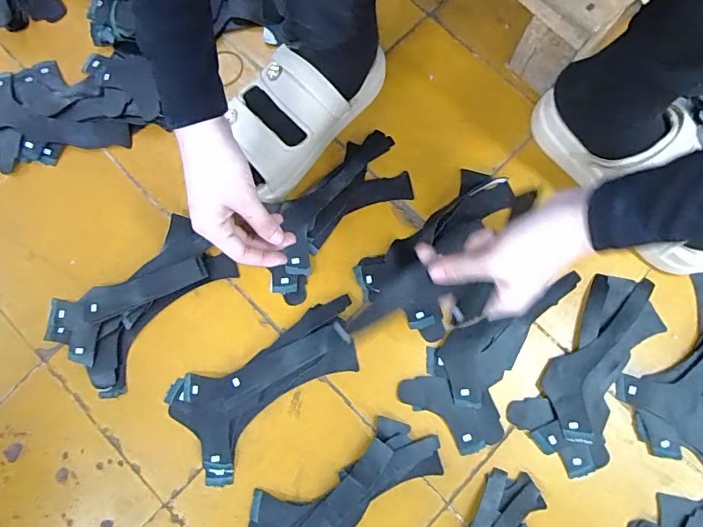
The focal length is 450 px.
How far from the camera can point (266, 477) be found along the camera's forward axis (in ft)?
1.51

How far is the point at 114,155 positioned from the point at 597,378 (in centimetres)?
58.8

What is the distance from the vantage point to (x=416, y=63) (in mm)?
561

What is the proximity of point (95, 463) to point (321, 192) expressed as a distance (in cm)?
36.7

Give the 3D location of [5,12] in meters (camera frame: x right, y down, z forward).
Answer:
(-0.410, -0.298, 0.540)

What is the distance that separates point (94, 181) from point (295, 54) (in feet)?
0.92

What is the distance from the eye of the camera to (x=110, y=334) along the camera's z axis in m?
0.48

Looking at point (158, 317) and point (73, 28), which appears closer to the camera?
point (158, 317)

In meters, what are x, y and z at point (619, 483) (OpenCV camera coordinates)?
(0.270, 0.223, 0.459)

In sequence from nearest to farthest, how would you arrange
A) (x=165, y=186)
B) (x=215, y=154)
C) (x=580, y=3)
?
(x=215, y=154) < (x=580, y=3) < (x=165, y=186)

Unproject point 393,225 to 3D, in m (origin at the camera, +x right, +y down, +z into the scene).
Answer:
(0.047, -0.043, 0.515)

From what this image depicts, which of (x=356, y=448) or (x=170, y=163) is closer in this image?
(x=356, y=448)

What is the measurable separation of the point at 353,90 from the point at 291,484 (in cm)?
40.9

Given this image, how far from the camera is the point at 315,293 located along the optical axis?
1.623 feet

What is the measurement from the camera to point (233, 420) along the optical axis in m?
0.46

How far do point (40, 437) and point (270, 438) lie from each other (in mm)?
237

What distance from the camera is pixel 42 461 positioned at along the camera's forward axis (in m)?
0.46

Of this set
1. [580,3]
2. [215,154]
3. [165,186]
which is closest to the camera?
[215,154]

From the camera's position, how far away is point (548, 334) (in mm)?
494

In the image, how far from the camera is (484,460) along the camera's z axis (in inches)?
18.29

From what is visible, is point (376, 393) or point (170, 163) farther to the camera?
point (170, 163)

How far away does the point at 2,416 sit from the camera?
47.2 centimetres

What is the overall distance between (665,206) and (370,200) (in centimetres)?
30.3
